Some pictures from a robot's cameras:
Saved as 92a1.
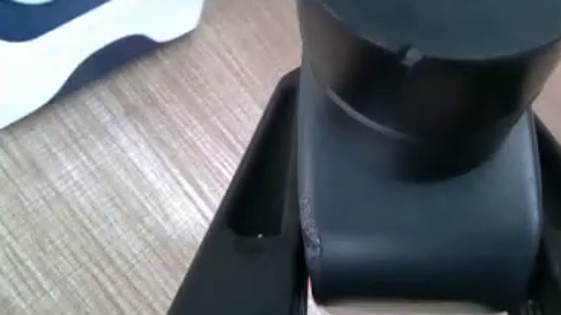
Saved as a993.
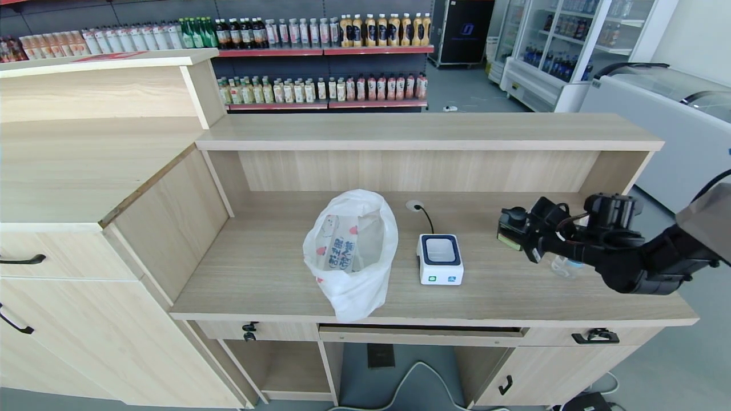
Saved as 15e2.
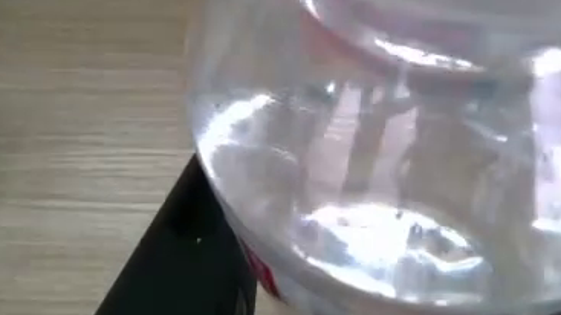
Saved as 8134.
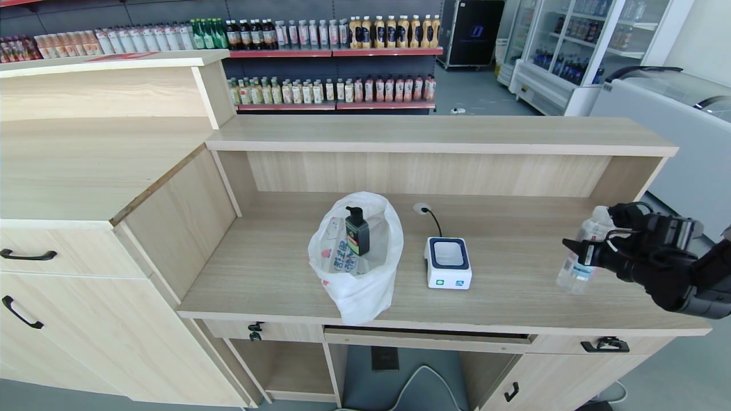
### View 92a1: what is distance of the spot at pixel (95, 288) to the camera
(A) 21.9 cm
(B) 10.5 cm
A

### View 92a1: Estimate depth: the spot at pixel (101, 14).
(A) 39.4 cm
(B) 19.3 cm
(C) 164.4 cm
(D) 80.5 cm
B

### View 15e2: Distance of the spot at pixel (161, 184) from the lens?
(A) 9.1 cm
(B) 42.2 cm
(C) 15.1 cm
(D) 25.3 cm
D

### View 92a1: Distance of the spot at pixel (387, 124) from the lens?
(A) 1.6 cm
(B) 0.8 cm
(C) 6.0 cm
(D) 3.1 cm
C

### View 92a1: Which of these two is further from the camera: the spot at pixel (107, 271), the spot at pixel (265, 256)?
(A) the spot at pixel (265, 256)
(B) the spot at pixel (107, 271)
B

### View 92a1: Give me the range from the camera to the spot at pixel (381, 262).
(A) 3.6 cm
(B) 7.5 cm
B

